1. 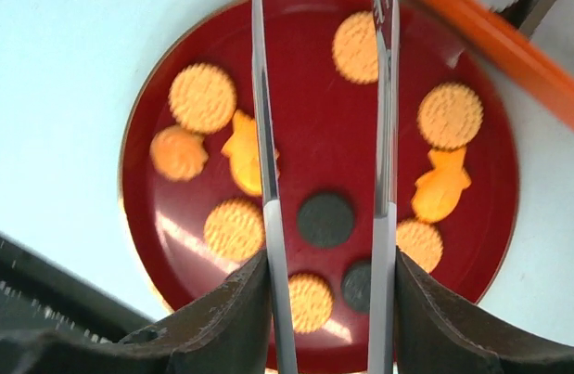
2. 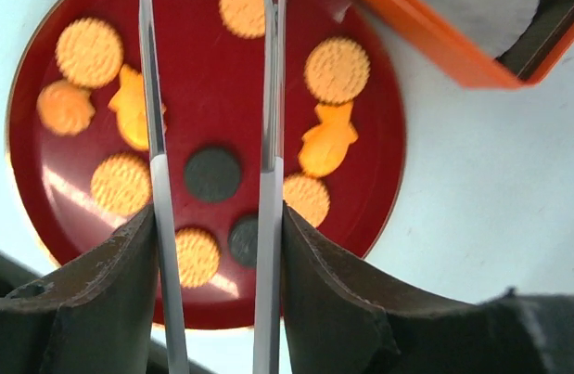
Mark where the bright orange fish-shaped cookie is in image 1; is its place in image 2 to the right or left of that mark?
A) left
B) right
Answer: A) left
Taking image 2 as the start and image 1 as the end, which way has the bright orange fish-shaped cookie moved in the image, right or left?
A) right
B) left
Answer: A) right
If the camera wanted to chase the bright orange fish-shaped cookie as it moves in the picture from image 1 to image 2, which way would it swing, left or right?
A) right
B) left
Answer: B) left
